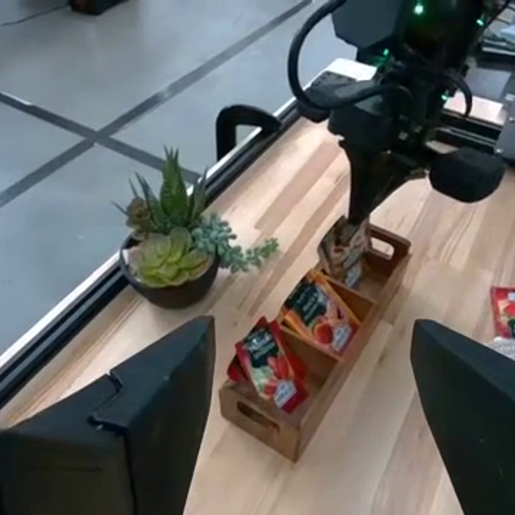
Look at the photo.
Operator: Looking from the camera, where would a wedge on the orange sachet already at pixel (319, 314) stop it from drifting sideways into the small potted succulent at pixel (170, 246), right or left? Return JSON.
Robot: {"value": "left"}
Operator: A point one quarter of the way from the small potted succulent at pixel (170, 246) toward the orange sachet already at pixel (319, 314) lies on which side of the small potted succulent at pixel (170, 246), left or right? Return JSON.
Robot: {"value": "right"}
